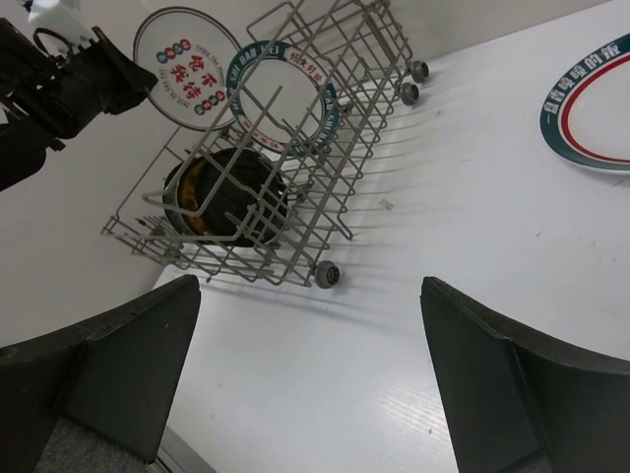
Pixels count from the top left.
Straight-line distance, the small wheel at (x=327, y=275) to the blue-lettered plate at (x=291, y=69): 37.9 centimeters.
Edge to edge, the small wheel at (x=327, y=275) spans 3.2 centimeters.
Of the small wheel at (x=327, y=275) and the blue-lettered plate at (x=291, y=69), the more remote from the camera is the blue-lettered plate.
